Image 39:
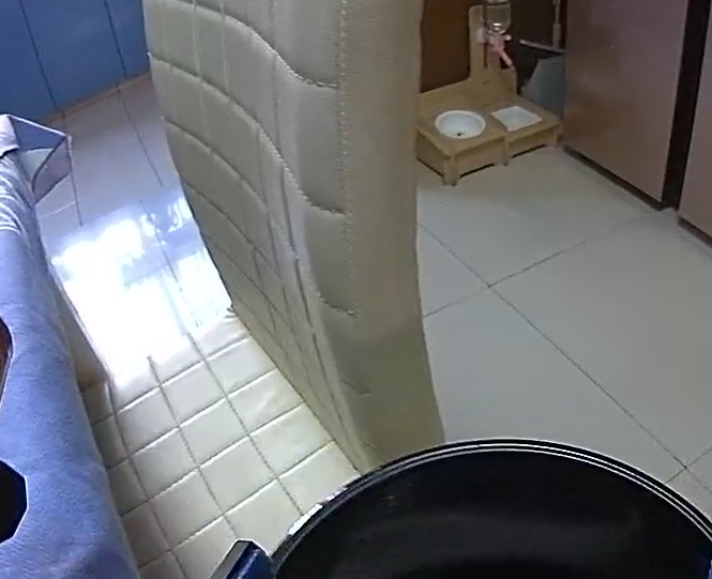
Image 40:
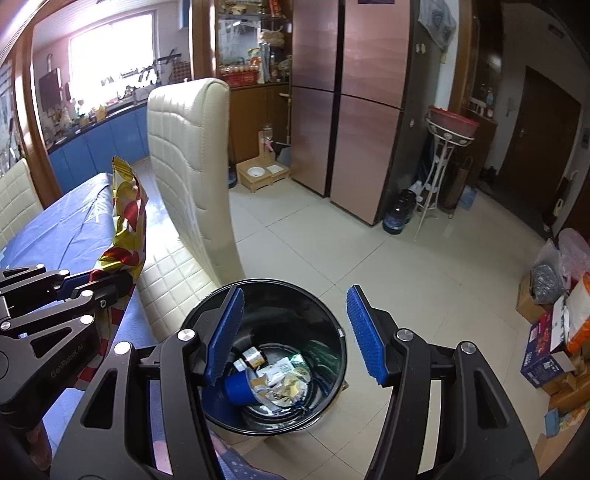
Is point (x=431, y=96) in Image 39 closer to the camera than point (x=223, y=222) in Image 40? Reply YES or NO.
NO.

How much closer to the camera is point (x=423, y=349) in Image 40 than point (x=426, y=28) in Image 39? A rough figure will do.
1.6m.

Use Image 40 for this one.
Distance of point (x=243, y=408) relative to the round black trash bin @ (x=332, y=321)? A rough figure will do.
0.3m.

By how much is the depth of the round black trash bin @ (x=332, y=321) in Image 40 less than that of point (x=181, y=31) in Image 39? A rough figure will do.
0.2m.

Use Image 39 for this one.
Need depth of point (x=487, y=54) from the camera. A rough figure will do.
1.8m.

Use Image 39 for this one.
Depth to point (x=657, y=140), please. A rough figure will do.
1.4m.

